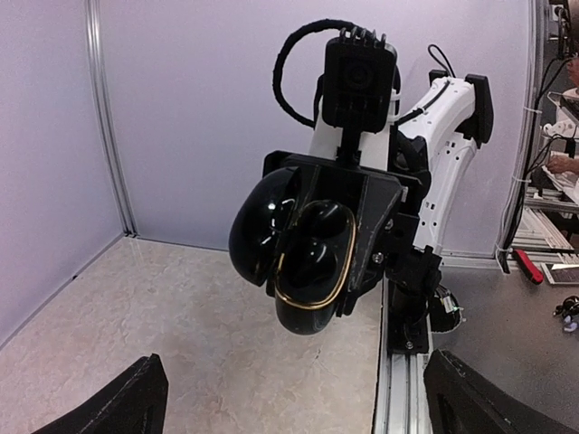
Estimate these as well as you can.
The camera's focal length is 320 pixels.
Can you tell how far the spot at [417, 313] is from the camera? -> The spot at [417, 313] appears at a camera distance of 19.7 inches.
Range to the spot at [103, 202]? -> The spot at [103, 202] appears at a camera distance of 31.4 inches.
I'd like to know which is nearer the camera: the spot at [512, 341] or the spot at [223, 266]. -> Looking at the spot at [512, 341] and the spot at [223, 266], the camera sits closer to the spot at [512, 341].
